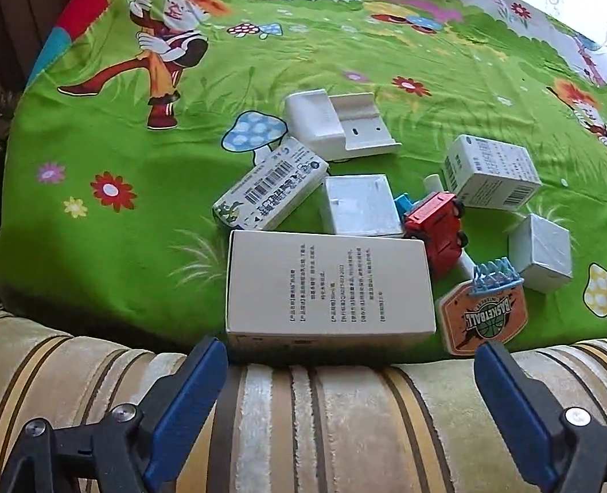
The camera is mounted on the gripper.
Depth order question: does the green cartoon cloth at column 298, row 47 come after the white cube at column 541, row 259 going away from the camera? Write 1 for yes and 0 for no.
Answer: 1
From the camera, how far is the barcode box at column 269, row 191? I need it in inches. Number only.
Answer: 8.3
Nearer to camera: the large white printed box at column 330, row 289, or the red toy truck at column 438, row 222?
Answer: large white printed box
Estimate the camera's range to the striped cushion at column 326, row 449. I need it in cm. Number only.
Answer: 11.4
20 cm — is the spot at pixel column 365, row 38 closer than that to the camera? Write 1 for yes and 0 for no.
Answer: 0
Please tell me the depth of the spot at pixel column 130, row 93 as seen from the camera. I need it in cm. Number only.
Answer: 26.3
